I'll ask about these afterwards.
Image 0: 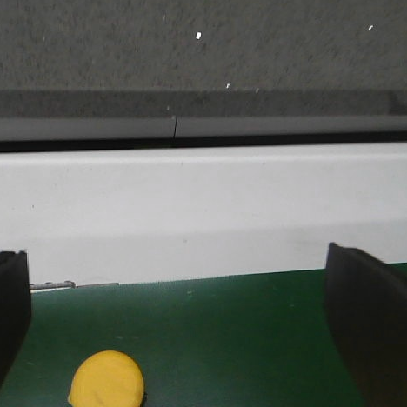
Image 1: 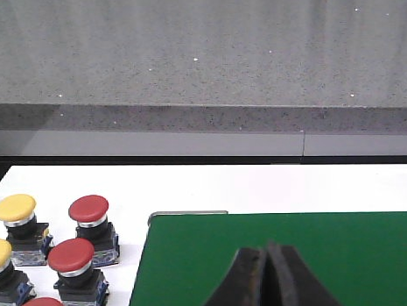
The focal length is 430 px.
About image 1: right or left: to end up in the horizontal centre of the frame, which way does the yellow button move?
Right.
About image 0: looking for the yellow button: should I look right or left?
Left.
